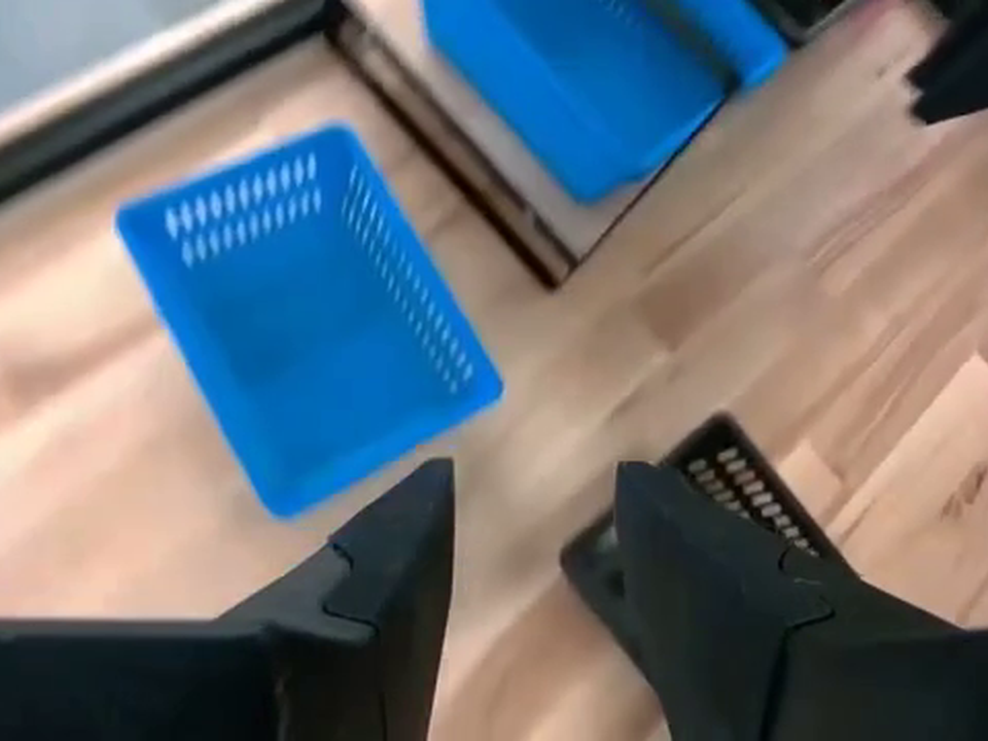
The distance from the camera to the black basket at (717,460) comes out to 13 in.
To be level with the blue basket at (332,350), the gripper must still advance 9 in.
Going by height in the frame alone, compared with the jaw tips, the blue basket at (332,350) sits higher.
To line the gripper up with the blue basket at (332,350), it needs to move 4 in to the left.
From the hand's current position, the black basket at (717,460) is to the right.
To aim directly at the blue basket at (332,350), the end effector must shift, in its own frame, down.
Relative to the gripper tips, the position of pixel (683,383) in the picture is higher.
